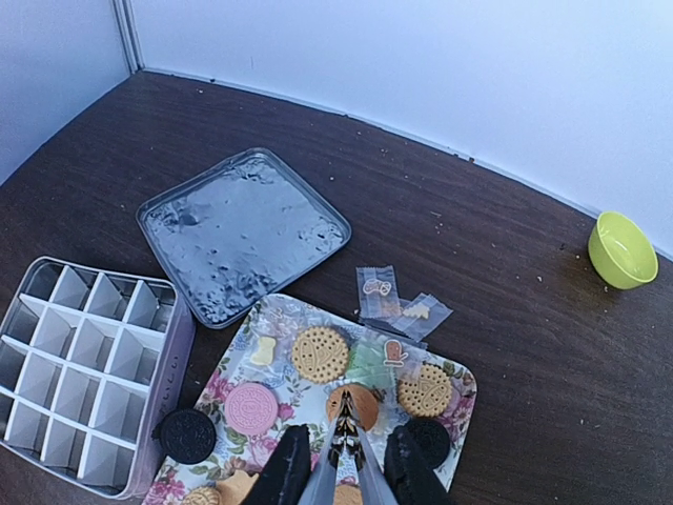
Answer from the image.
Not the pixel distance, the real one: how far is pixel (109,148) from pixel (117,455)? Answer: 0.421 m
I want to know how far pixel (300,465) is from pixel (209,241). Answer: 0.322 m
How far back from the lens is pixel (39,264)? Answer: 0.268 m
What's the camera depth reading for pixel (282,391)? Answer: 0.280 m
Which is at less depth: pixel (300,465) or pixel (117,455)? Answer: pixel (300,465)
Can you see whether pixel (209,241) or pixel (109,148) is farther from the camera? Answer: pixel (109,148)
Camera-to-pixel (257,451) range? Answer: 0.248 m
